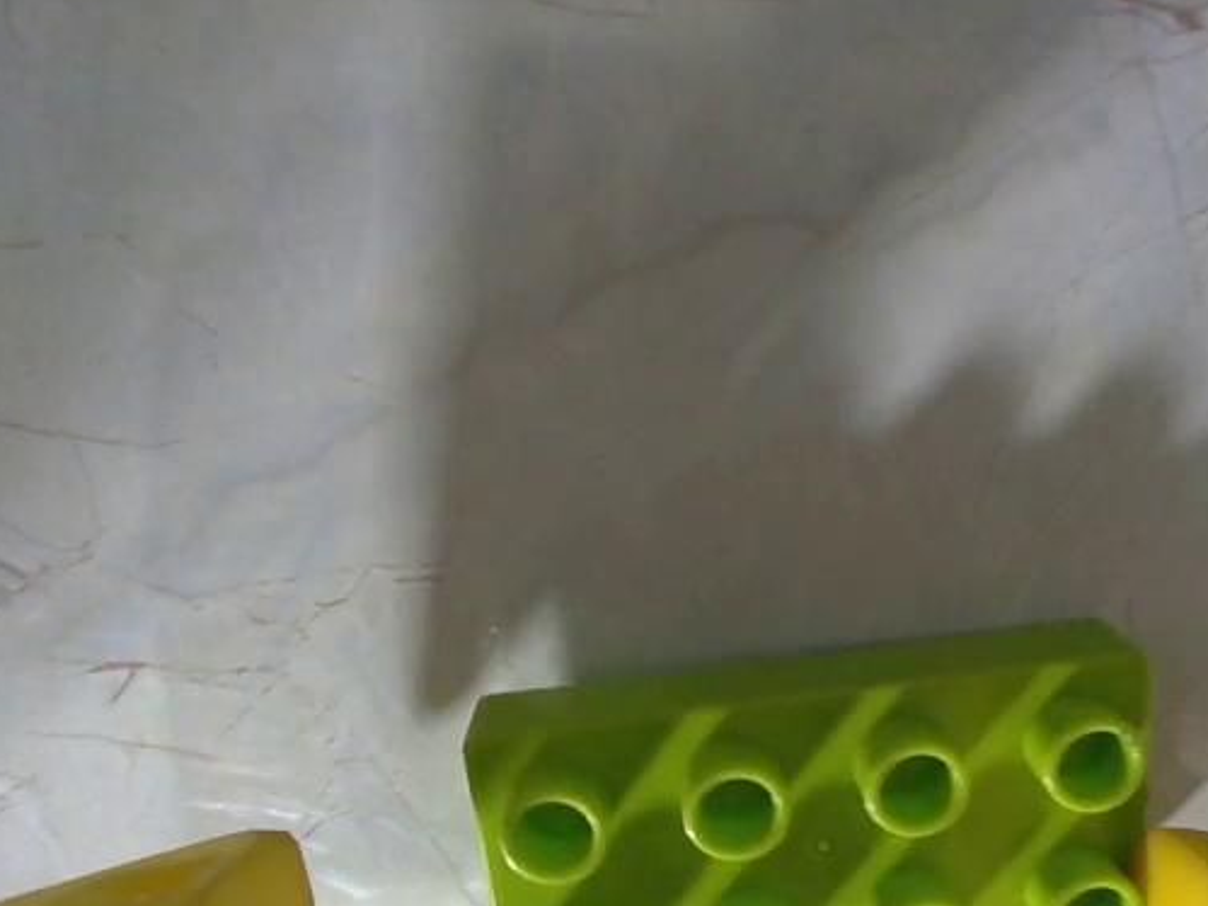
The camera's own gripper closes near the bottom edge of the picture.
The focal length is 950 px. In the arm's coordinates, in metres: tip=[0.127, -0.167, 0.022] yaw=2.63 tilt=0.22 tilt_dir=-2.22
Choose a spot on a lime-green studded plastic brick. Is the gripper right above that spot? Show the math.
Lime-green studded plastic brick: pixel (739, 834)
Spot straight below the gripper: (715, 883)
Error right in the image ≈ 0.002 m
Error up in the image ≈ 0.008 m
Image right, in the arm's axes = (cos(yaw), sin(yaw)) = (cos(2.63), sin(2.63)) = (-0.872, 0.490)
Image up, in the arm's axes = (-sin(yaw), cos(yaw)) = (-0.490, -0.872)
Move = error right × image right + error up × image up = 0.002 × (-0.872, 0.490) + 0.008 × (-0.490, -0.872) = (-0.006, -0.006) m
Target = tip + move = (0.127, -0.167) + (-0.006, -0.006) = (0.121, -0.173) m
Distance to move = √((-0.006)² + (-0.006)²) = 0.008 m
Lined up (within 0.02 m)? 0.008 < 0.02, so yes
